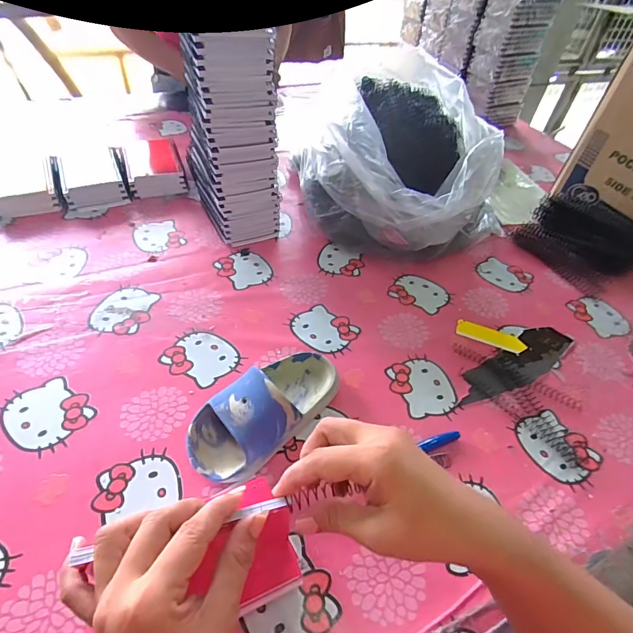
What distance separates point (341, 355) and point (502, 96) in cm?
97.4

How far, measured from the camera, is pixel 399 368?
497mm

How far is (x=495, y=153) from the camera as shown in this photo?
0.595 metres

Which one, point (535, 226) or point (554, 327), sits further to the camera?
point (535, 226)

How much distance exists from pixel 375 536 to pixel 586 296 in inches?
22.60

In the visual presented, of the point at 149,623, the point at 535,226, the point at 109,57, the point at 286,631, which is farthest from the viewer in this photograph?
the point at 109,57

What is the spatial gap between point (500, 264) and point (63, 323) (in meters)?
0.636

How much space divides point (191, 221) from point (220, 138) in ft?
0.587

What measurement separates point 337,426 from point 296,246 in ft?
1.422

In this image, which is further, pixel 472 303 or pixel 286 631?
pixel 472 303

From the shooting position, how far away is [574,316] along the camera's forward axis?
0.591 metres

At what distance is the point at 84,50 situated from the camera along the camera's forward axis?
139.0 cm

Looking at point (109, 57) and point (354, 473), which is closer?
point (354, 473)

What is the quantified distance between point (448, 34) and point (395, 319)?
0.908 m

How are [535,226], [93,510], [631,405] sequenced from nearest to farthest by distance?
[93,510] → [631,405] → [535,226]

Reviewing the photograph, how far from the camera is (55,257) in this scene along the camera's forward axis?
578 millimetres

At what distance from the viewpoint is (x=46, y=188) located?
0.648 m

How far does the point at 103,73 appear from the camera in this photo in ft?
4.720

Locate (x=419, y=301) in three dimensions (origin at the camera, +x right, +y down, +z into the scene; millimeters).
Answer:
(149, -21, 585)

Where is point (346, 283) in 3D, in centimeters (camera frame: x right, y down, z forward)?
(4.4, -4.9, 59.7)

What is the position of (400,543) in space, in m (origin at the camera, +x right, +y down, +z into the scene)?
(0.047, 0.129, 0.230)

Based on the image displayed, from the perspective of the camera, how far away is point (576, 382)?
503 millimetres

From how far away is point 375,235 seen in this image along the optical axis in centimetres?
60.2
